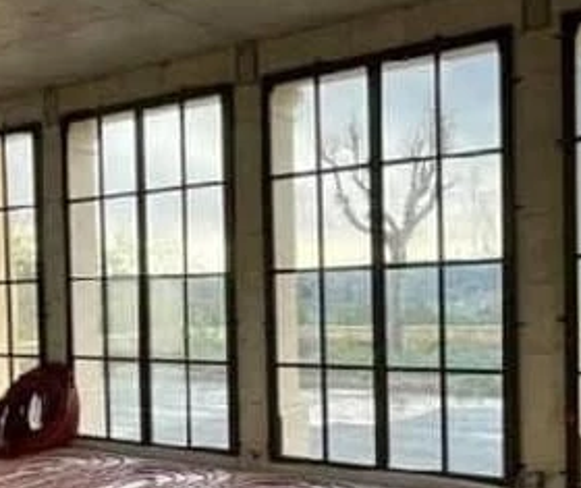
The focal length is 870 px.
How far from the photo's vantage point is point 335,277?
19.4 feet

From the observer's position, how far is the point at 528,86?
5.25 metres

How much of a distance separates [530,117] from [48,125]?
13.1 feet

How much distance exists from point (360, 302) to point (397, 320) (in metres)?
0.29

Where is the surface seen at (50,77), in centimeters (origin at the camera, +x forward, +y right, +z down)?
(702, -193, -132)

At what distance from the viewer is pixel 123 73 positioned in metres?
6.91

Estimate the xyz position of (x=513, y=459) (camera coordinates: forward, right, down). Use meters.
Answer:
(5.19, 1.31, 1.29)

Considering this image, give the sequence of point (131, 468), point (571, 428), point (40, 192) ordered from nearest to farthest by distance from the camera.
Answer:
point (571, 428)
point (131, 468)
point (40, 192)

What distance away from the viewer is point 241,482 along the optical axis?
5658 millimetres

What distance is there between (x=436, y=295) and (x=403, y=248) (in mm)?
378

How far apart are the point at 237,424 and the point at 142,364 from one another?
1068 millimetres

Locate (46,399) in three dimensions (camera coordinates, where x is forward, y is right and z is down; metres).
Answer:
(6.93, -2.00, 1.27)

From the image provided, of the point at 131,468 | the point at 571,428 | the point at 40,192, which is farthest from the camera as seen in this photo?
the point at 40,192

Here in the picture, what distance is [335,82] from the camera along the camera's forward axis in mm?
6026

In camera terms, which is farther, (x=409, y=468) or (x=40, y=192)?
(x=40, y=192)

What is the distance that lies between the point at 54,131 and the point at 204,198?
1.65 meters

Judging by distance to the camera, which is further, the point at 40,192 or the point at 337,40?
the point at 40,192

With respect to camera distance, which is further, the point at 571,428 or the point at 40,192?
the point at 40,192

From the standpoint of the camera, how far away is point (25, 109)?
748 centimetres

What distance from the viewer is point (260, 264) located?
6.14 metres

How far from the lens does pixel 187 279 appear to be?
6.58m

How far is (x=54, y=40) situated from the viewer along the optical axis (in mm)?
5978

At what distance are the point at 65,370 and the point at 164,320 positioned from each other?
102 cm
